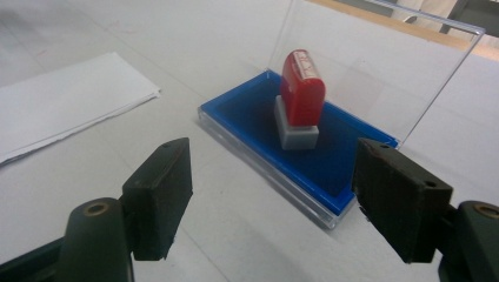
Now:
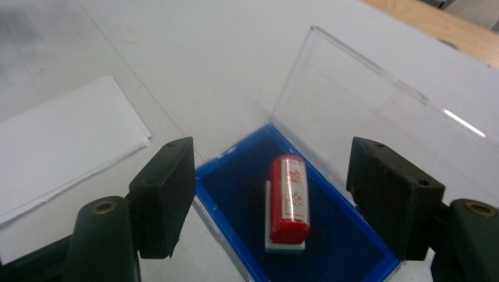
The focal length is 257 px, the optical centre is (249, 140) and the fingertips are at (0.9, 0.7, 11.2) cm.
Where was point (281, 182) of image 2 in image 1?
[297, 63]
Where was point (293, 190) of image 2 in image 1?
[307, 65]
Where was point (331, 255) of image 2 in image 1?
[339, 147]
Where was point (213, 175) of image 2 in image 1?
[225, 104]
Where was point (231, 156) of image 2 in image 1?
[238, 92]
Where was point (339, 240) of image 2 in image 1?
[344, 137]
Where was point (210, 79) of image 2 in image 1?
[206, 52]
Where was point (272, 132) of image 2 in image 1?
[271, 75]
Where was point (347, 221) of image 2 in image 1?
[348, 126]
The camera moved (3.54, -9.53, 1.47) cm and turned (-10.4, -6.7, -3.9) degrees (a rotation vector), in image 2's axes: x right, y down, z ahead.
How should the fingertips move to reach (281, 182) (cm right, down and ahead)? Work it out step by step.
In image 1: (297, 63)
Lens distortion: small
Without the rotation = (297, 63) rotated by (10.4, 6.7, 3.9) degrees = (341, 10)
Disparity in y = 10 - 182 = -172 px
Pixels from centre = 10 - 140 = -130 px
Depth = (focal length · move down - pixels from centre · move ahead) / disparity = (257 · (-9.53) - (-130) · 1.47) / (-172) = (-2449.21 - (-191.1)) / (-172) = -2258.11 / (-172) = 13.1 cm
Right of the camera = (x - centre x) · depth / focal length = (281 - 249) · 13.1 / 257 = 1.6 cm
Down from the camera = (y - centre y) · depth / focal length = (182 - 140) · 13.1 / 257 = 2.1 cm
Offset = (right, down, depth) - fingertips = (1.6, 2.1, 13.1) - (0.9, 0.7, 11.2) = (0.7, 1.4, 1.9) cm
Between the fingers? no
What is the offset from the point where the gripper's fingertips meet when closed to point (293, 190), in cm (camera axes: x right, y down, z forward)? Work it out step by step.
In image 1: (307, 65)
Lens distortion: small
Without the rotation = (307, 65) rotated by (10.4, 6.7, 3.9) degrees = (353, 13)
Disparity in y = 13 - 190 = -177 px
Pixels from centre = 13 - 140 = -127 px
Depth = (focal length · move down - pixels from centre · move ahead) / disparity = (257 · (-9.53) - (-127) · 1.47) / (-177) = (-2449.21 - (-186.69)) / (-177) = -2262.52 / (-177) = 12.8 cm
Right of the camera = (x - centre x) · depth / focal length = (293 - 249) · 12.8 / 257 = 2.2 cm
Down from the camera = (y - centre y) · depth / focal length = (190 - 140) · 12.8 / 257 = 2.5 cm
Offset = (right, down, depth) - fingertips = (2.2, 2.5, 12.8) - (0.9, 0.7, 11.2) = (1.3, 1.8, 1.6) cm
Between the fingers? no
